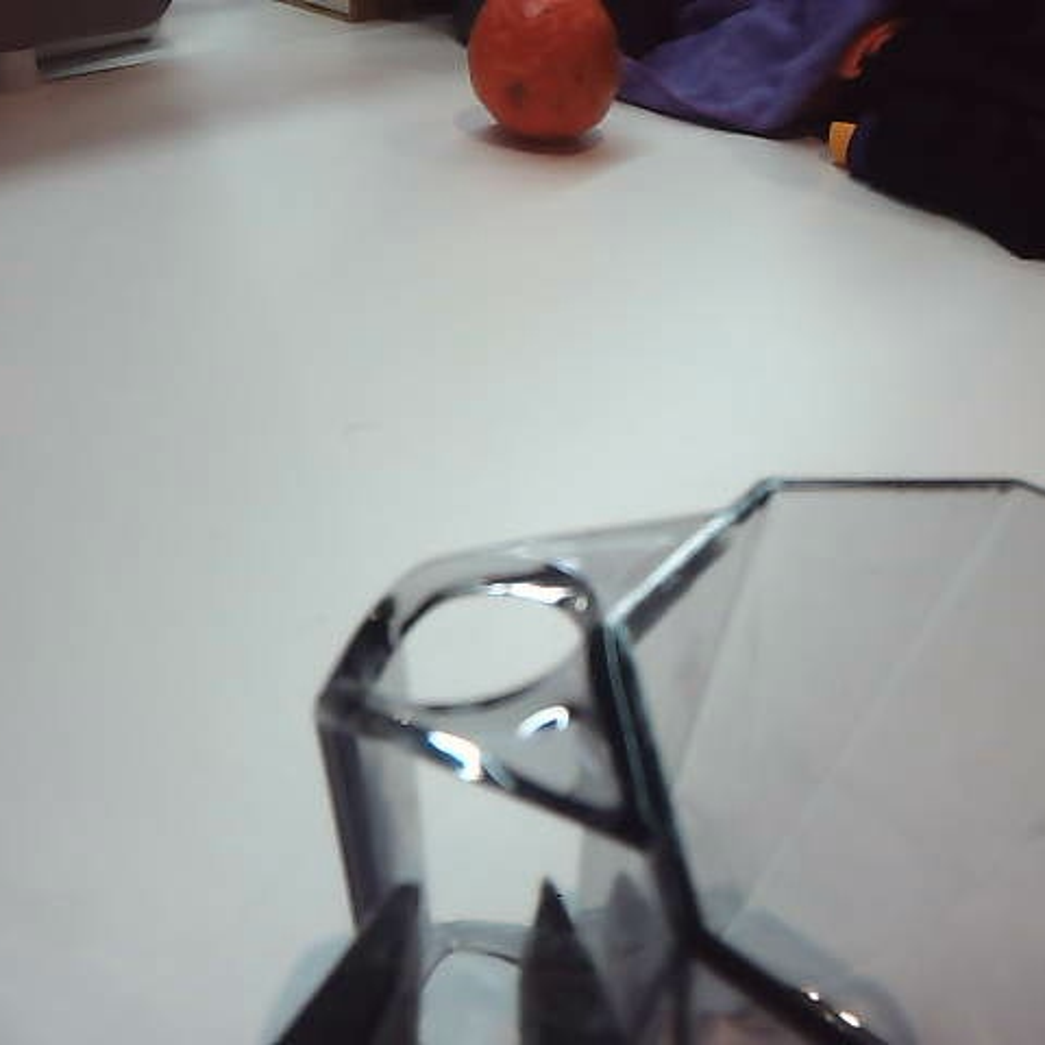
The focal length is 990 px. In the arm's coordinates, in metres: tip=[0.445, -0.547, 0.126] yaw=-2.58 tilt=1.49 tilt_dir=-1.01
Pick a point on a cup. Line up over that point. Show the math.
Cup: at (906, 743)
Going straight down, the gripper lands: below the picture
Gap right in the picture ≈ 0.086 m
Gap up in the picture ≈ 0.102 m
Picture right, in the arm's axes = (cos(yaw), sin(yaw)) = (cos(-2.58), sin(-2.58)) = (-0.846, -0.533)
Picture up, in the arm's axes = (-sin(yaw), cos(yaw)) = (0.533, -0.846)
Move = gap right · picture right + gap up · picture up = 0.086 · (-0.846, -0.533) + 0.102 · (0.533, -0.846) = (-0.018, -0.132) m
New position = tip + move = (0.445, -0.547) + (-0.018, -0.132) = (0.427, -0.679) m
Distance to move = √((-0.018)² + (-0.132)²) = 0.133 m
Lined up before the move (within 0.02 m)? 0.133 ≥ 0.02, so no
